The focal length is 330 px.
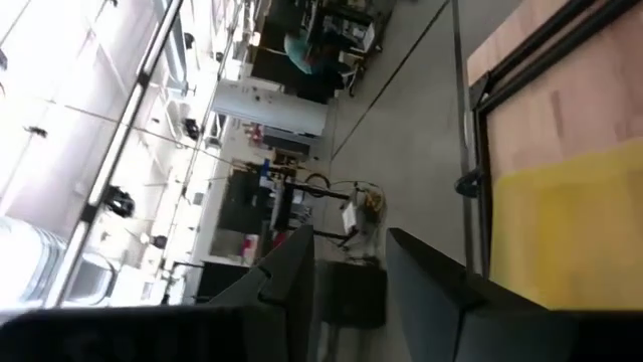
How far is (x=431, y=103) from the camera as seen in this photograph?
273.8 centimetres

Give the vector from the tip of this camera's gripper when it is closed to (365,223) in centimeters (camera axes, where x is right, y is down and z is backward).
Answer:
(44.0, 41.5, -347.8)

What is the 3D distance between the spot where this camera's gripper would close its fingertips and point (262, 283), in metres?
0.048

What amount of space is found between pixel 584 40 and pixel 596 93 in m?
0.092

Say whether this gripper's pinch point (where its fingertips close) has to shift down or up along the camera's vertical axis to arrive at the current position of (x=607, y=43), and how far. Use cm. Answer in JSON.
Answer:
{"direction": "up", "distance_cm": 21.3}

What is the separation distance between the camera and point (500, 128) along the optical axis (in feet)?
2.009

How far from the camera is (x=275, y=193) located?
3.408m

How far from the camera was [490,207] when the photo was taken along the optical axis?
0.593m

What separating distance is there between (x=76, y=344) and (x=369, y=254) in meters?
3.432

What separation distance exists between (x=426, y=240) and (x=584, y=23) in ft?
7.062

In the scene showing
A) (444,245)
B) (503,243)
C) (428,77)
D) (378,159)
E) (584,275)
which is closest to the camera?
(584,275)

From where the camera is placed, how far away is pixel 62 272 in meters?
2.816

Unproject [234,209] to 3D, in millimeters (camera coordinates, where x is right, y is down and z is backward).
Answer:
(-933, 264, -3387)

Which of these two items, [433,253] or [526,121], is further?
[526,121]

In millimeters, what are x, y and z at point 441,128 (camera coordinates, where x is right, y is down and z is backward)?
(914, -437, -2531)

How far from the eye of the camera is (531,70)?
550 mm

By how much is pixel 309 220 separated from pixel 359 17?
2803 millimetres

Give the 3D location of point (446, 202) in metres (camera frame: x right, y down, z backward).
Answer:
(0.867, 0.130, -2.302)

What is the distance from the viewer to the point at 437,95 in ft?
8.754

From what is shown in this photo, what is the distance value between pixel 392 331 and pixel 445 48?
2.340 meters

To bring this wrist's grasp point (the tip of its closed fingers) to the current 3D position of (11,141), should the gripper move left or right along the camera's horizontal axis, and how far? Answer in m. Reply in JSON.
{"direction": "left", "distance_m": 2.612}

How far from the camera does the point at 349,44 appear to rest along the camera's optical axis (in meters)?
4.543

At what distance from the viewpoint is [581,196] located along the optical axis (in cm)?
43.5

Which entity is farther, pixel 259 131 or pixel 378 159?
pixel 259 131

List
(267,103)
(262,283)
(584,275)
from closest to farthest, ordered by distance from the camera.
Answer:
(262,283) → (584,275) → (267,103)

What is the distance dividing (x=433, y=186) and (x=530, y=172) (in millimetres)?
2036
